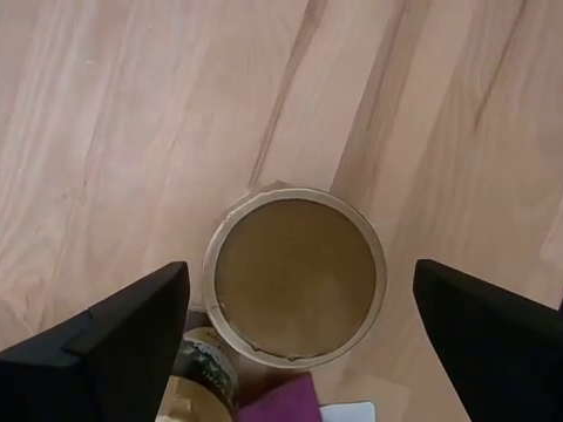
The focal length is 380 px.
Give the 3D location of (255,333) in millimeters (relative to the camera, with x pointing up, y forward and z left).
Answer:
(-39, 120, 9)

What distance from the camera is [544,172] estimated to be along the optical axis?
0.239m

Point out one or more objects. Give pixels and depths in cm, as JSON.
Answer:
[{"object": "tan jar", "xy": [294, 273], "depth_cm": 12.0}]

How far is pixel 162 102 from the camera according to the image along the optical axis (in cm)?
21.3

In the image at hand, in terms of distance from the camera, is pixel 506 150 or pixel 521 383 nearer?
pixel 521 383

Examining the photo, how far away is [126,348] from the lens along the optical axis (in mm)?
69

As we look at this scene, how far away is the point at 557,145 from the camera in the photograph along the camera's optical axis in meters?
0.237

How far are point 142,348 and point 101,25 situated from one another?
19.7 cm

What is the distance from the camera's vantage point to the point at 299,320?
12.1 cm

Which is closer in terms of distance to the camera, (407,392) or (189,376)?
(189,376)

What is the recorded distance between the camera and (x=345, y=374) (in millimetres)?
242

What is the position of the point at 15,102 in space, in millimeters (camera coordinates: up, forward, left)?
(61, 205, 150)

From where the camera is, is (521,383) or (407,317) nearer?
(521,383)

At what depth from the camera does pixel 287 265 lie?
0.119 metres

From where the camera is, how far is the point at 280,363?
0.121 meters

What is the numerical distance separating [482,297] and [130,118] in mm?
196

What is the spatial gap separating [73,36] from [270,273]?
0.599ft

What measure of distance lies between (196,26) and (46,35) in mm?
83
